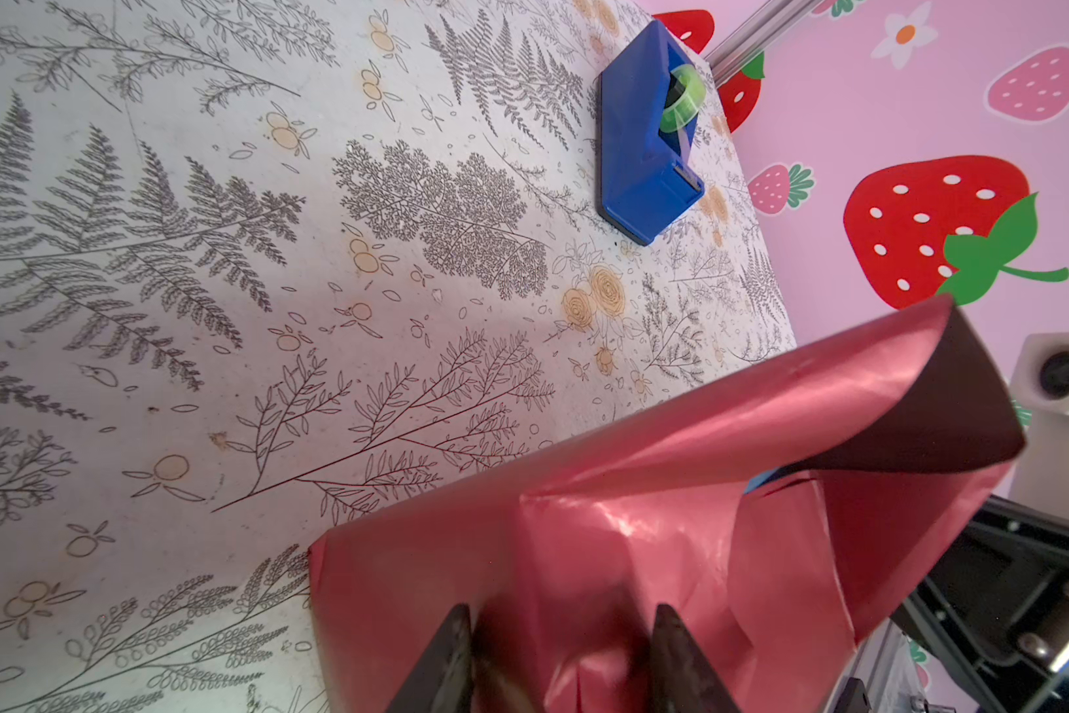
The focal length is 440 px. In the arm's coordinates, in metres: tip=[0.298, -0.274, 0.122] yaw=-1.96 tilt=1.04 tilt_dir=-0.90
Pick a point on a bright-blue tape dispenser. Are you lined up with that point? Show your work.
Bright-blue tape dispenser: pixel (644, 148)
Spot straight below the gripper: (559, 632)
Offset right in the picture ≈ 0.138 m
Offset up in the picture ≈ 0.286 m
Picture right, in the arm's axes = (cos(yaw), sin(yaw)) = (cos(-1.96), sin(-1.96)) = (-0.379, -0.925)
Picture up, in the arm's axes = (-sin(yaw), cos(yaw)) = (0.925, -0.379)
Move = offset right × picture right + offset up × picture up = 0.138 × (-0.379, -0.925) + 0.286 × (0.925, -0.379) = (0.212, -0.236) m
New position = tip + move = (0.298, -0.274) + (0.212, -0.236) = (0.510, -0.510) m
Length of the move = √(0.212² + (-0.236)²) = 0.317 m
Lined up (within 0.02 m)? 0.317 ≥ 0.02, so no
